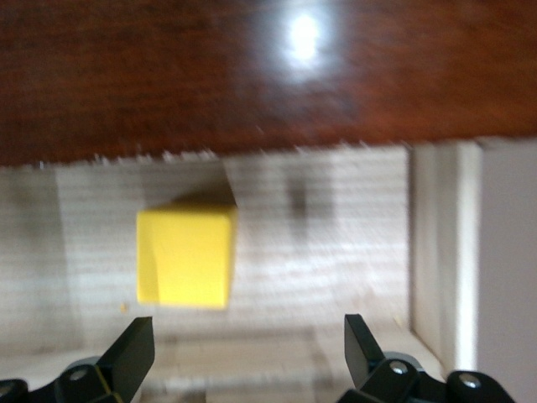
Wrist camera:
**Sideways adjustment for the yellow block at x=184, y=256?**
34 mm left

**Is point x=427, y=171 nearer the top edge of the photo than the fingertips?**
Yes

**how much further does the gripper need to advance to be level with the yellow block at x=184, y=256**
Approx. 10 mm

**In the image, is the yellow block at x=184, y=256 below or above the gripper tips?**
Above

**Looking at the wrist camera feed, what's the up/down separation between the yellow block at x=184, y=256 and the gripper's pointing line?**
31 mm up

